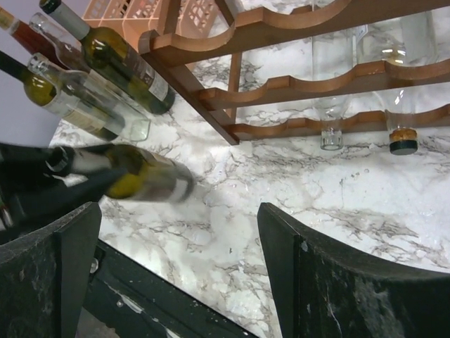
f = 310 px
> From the camera's perspective, is 'to the right of the wine bottle @ (x=111, y=56)' a wrong description of where the black cap @ (x=405, y=147) is?
No
> If the arm carries something sideways from the black cap @ (x=405, y=147) to the wine bottle @ (x=111, y=56), which direction does it move across the picture, left or right?
Left
> If you swept your eyes down from the top edge of the picture, which of the wine bottle @ (x=111, y=56) or the black cap @ (x=405, y=147) would you come to first?
The wine bottle
